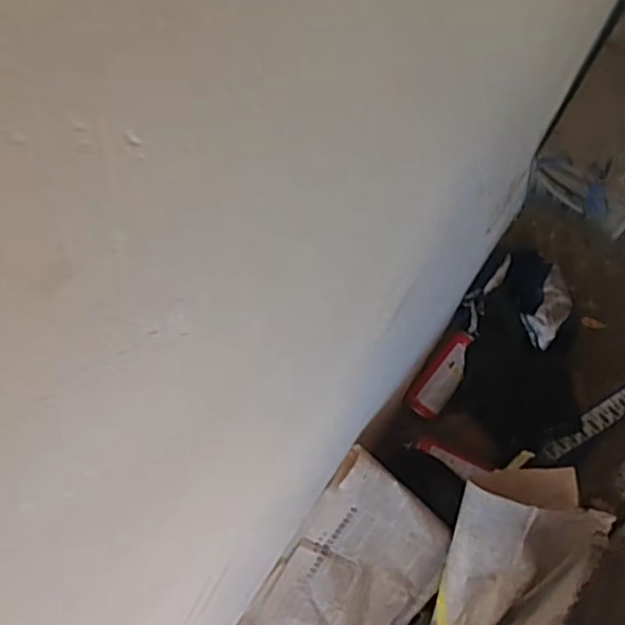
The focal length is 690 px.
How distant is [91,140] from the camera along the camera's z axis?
21.0 cm

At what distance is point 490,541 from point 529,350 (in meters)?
0.316

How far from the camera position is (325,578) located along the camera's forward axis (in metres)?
0.950

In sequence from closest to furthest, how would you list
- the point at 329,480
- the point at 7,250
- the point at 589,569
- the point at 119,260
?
the point at 7,250 → the point at 119,260 → the point at 589,569 → the point at 329,480

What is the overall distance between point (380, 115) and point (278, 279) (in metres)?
0.198

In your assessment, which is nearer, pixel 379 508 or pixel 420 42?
pixel 420 42

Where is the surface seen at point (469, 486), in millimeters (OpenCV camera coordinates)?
(232, 256, 986)

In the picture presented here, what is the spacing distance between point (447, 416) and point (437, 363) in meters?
0.090

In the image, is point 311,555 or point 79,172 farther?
point 311,555

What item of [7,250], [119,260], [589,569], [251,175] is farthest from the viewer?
[589,569]

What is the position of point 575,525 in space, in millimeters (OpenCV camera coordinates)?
(409, 330, 1023)

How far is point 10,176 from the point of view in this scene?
190 millimetres

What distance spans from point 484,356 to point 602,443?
252 millimetres

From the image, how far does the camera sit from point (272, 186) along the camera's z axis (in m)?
0.697

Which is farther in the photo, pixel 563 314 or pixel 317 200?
pixel 563 314

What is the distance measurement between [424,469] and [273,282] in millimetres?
515

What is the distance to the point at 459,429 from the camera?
1.105 metres

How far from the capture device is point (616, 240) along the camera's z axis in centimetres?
113.2

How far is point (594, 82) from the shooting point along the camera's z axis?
96.3 centimetres

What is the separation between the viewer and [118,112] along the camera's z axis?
8.38 inches

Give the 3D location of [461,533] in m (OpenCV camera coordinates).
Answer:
(0.220, 0.326, 0.985)

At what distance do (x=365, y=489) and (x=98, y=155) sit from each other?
808mm

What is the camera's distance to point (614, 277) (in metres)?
1.130
